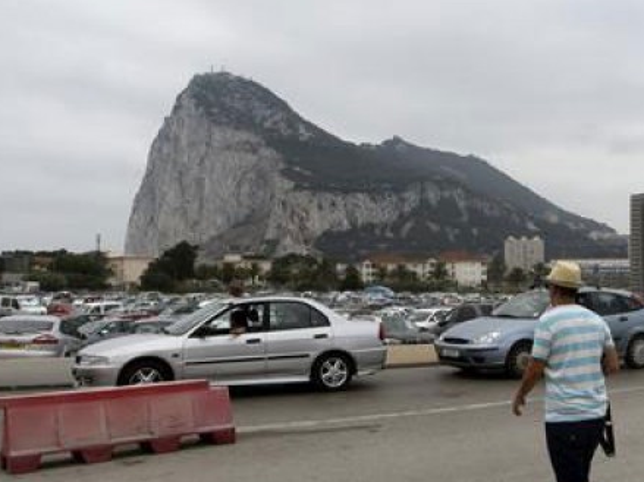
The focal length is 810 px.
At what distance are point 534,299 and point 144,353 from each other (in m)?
7.29

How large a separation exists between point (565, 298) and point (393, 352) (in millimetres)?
13043

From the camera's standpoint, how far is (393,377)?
46.5ft

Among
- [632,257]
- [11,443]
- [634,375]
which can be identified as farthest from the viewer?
[632,257]

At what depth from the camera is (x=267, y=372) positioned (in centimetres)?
1181

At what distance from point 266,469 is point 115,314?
3591 cm

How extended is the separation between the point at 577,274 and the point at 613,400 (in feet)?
24.9

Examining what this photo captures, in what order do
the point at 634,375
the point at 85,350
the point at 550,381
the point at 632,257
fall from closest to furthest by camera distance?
the point at 550,381 → the point at 85,350 → the point at 634,375 → the point at 632,257

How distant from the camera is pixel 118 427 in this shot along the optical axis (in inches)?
316

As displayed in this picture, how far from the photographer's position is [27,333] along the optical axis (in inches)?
810

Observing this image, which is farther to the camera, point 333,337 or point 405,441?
point 333,337

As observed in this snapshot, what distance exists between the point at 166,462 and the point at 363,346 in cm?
516

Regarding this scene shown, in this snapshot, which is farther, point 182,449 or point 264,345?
point 264,345

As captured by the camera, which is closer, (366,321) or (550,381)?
(550,381)

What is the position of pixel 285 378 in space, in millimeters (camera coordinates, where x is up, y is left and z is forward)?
(-2052, 535, 11906)

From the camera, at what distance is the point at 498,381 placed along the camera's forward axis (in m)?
13.3

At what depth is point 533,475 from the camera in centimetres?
691

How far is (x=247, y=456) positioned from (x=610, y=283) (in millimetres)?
61279

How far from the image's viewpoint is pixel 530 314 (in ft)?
46.0

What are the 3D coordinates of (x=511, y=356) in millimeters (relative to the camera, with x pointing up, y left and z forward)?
(-1925, -3131, 13181)

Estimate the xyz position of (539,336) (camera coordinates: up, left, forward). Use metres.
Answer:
(-0.55, -1.25, 4.59)

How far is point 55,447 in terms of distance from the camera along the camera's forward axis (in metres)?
7.63

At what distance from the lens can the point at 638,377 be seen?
14.0 meters
